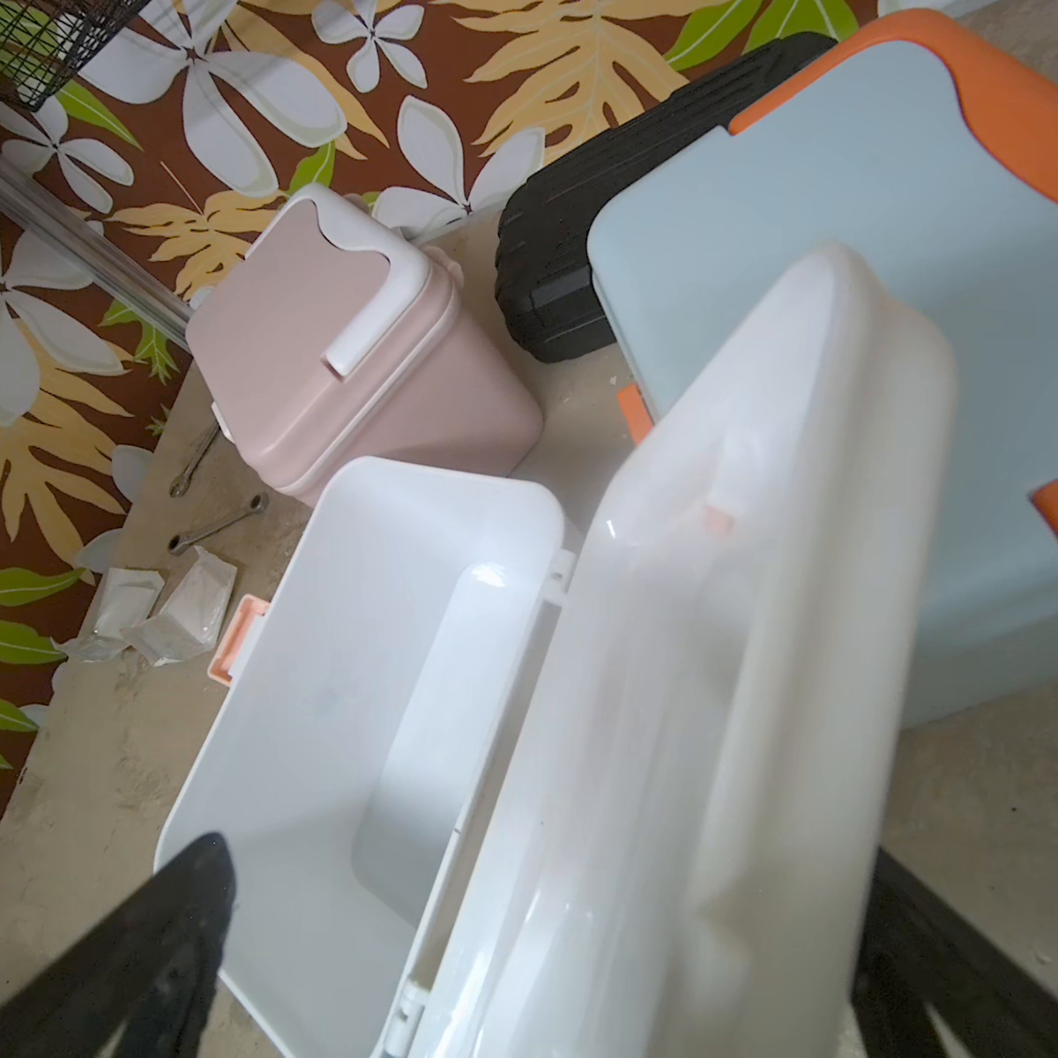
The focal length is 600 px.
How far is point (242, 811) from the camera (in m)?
0.309
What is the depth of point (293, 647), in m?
0.325
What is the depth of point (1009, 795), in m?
0.240
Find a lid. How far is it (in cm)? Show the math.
Position in the image: (290, 328)
Opposite edges: (222, 422), (394, 233)
Size in the image = √((394 − 222)² + (422 − 233)²) = 256 px
True size ≈ 14.8 cm
Distance from the camera = focal length × true size / size in the image = 600 × 14.8 / 256 = 34.7 cm
